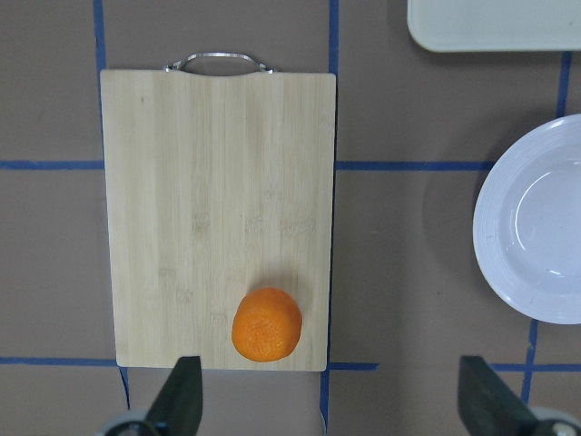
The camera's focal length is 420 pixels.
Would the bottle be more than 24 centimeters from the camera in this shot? The camera can't see the bottle from here.
Depth estimate for the spot at pixel (x=274, y=283), please. Measure in cm. No need to be exact. 48 centimeters
The orange — depth in cm? No need to be exact. 41 centimeters
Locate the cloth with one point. I can't see the cloth here.
Camera distance of the spot at pixel (x=199, y=242) in cm? No need to be exact. 47 centimeters
